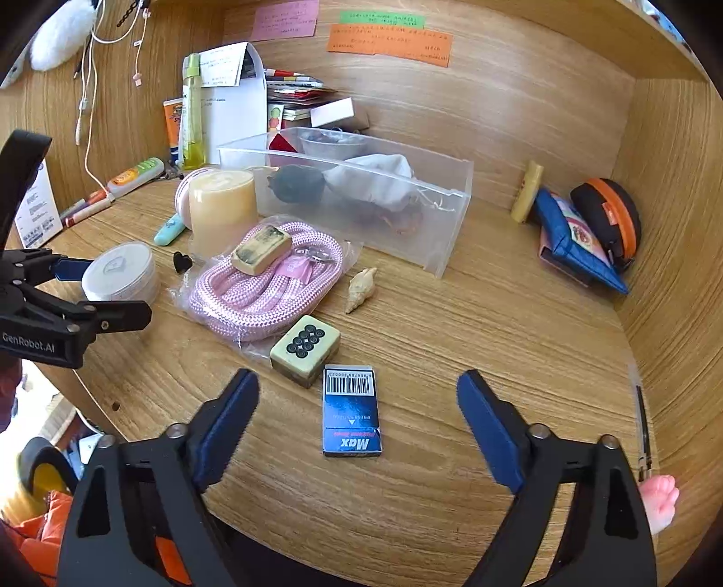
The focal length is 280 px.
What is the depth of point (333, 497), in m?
0.10
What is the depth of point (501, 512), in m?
0.10
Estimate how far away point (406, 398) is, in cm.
14.6
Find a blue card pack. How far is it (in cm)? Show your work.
Position in the image: (350, 416)
Edges: (322, 410), (377, 410)
Apparent size = 377 − 322 = 55 px
Real size ≈ 2.7 cm
Depth = focal length × real size / apparent size = 280 × 2.7 / 55 = 13.7 cm
